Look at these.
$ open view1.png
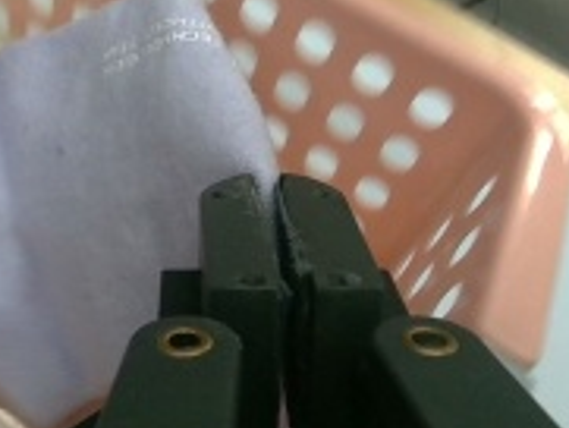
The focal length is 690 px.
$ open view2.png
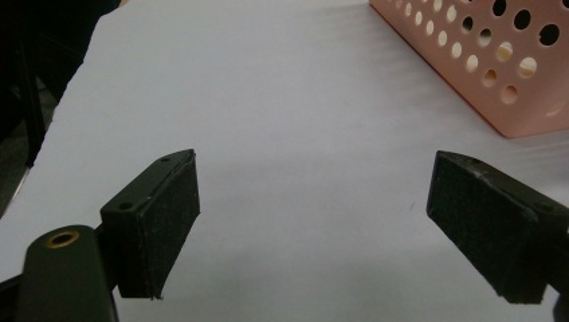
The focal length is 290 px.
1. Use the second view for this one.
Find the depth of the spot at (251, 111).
17.9 cm
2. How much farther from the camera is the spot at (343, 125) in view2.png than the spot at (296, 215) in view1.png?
7.4 cm
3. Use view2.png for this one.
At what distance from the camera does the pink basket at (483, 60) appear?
16.1 cm
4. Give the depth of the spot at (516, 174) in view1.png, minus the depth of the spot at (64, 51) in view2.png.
-97.4 cm
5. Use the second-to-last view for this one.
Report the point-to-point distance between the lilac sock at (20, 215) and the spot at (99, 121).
3.1 cm
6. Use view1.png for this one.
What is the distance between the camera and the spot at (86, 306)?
13.4 cm
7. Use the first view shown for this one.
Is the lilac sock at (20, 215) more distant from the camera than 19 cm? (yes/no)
No
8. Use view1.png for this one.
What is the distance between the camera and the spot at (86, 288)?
13.4 cm
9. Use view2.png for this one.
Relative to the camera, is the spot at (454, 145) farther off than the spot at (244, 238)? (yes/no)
Yes
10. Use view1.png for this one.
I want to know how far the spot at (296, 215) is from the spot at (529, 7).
180.8 cm
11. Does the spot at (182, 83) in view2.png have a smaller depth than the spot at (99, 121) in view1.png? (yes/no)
No
